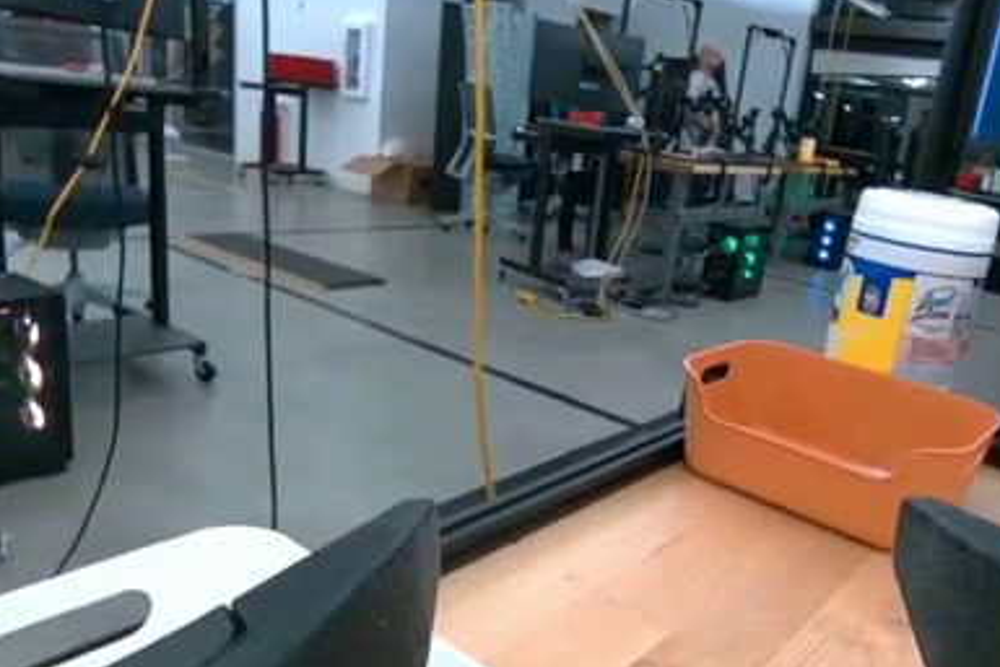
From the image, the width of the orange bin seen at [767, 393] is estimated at 19 centimetres.
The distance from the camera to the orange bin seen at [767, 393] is 70 centimetres.
